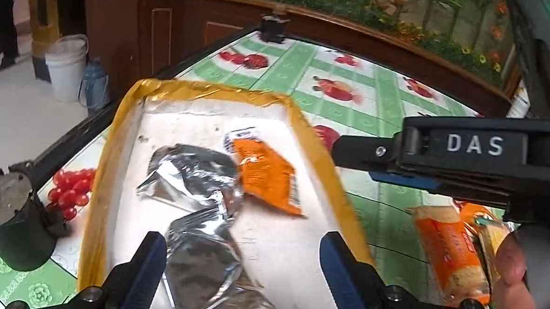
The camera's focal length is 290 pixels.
**Toward the silver foil snack bag at (193, 178), does the packet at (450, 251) need to move up or down in the image?
A) down
B) up**
B)

**Across the image, toward the silver foil snack bag at (193, 178), which way does the packet need to go? Left or right?
A) right
B) left**
B)

